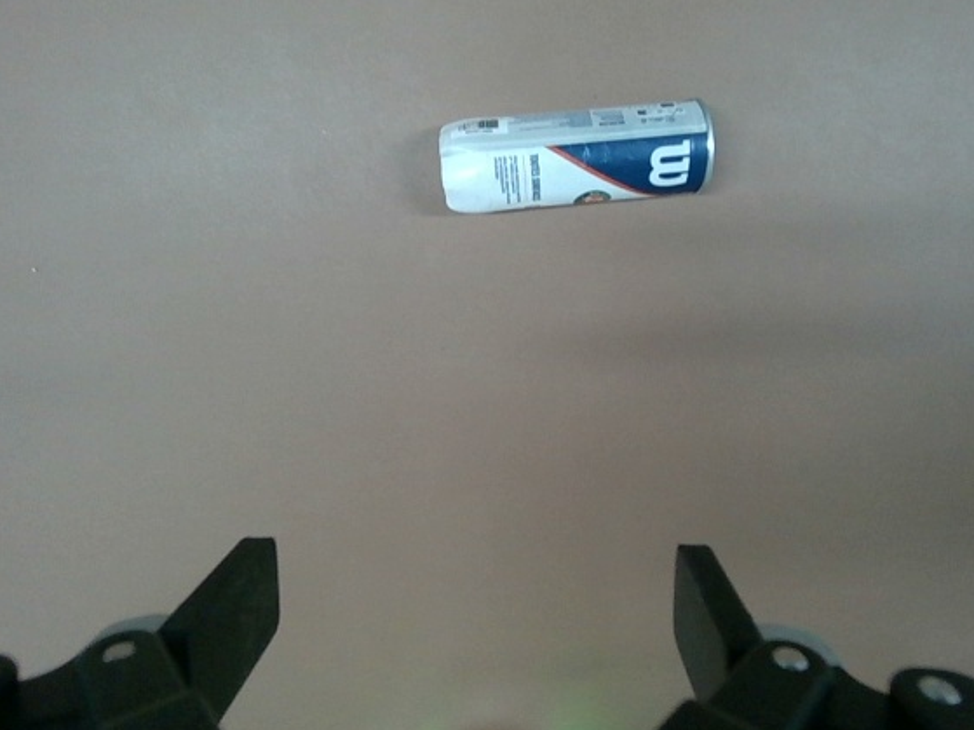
Measured from the fingertips, the can is 40.2 cm away.
